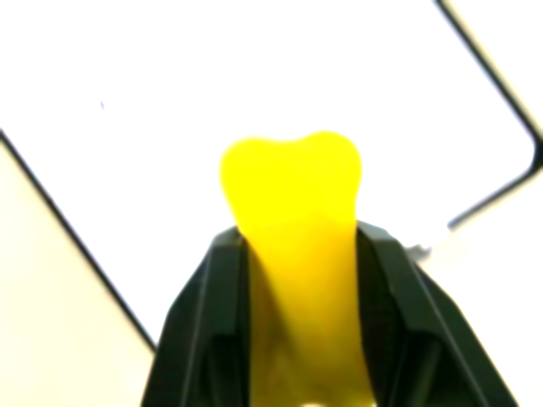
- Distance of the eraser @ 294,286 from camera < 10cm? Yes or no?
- Yes
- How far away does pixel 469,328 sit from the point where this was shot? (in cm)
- Looking through the camera, pixel 469,328 is about 6.4cm away.
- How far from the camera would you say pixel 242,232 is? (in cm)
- Relative to the camera, pixel 242,232 sits at a depth of 8.5cm.
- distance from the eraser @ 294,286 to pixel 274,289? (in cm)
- The vector from the eraser @ 294,286 to pixel 274,289 has a length of 0.5cm.
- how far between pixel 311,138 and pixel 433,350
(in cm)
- Pixel 311,138 and pixel 433,350 are 5.5cm apart.
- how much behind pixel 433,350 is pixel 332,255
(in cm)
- Pixel 332,255 is more remote from the camera than pixel 433,350 by 2.2cm.
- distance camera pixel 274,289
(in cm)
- The camera sees pixel 274,289 at a depth of 8.2cm.
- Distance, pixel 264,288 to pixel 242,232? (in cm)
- Pixel 242,232 lies at a distance from pixel 264,288 of about 1.4cm.
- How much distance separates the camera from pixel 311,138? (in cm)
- Measured from the camera, pixel 311,138 is 9.2cm away.
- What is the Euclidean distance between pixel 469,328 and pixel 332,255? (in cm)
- As the crow flies, pixel 469,328 to pixel 332,255 is 3.1cm.
